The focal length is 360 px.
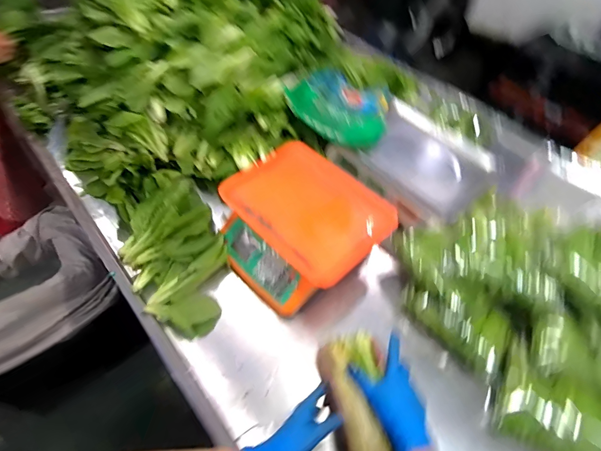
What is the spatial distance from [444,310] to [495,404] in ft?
0.577

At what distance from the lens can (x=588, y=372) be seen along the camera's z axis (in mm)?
600

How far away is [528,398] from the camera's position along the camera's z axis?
0.602 meters

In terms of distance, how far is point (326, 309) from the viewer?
803mm

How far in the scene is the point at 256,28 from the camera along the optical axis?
87.4 centimetres

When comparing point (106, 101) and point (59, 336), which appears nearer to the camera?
point (106, 101)

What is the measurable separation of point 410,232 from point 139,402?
125.9 cm

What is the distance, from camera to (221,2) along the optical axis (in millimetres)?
881

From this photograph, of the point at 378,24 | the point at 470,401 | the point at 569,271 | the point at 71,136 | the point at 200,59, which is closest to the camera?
the point at 569,271

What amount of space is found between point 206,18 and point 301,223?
0.517 metres

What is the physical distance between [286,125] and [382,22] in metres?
2.035

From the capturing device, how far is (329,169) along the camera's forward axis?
775 millimetres

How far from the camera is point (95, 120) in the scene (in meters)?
0.878

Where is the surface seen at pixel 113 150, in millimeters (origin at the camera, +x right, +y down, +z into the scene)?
(-435, -174, 846)

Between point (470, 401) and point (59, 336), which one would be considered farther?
point (59, 336)

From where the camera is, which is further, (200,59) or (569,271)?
(200,59)

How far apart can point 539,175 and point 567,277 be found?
536 millimetres

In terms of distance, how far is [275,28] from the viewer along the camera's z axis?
92.8 cm

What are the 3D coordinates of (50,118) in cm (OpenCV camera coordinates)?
(-72.1, -31.0, 105.0)

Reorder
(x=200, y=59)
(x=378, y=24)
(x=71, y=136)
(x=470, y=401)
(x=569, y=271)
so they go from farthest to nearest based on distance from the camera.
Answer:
(x=378, y=24) → (x=71, y=136) → (x=200, y=59) → (x=470, y=401) → (x=569, y=271)

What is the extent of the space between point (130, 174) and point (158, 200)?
0.369 ft

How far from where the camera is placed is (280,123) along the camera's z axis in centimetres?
85.8

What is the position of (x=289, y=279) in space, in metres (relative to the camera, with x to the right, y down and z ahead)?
(-0.021, 0.102, 0.695)
